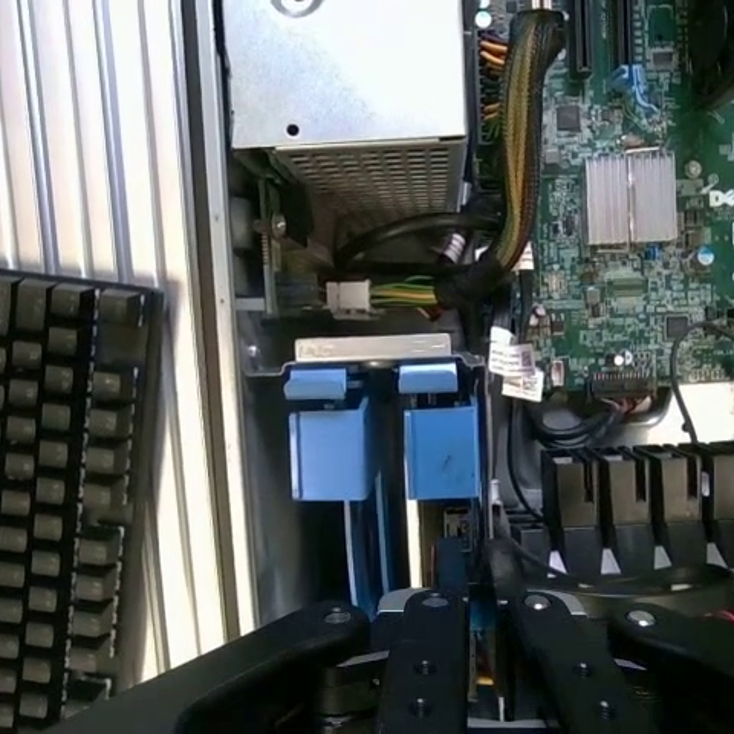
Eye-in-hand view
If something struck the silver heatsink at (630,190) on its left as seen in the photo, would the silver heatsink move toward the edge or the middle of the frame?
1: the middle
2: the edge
2

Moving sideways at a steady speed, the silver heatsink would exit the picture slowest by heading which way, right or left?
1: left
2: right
1

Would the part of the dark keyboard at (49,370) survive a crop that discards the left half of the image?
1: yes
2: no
2

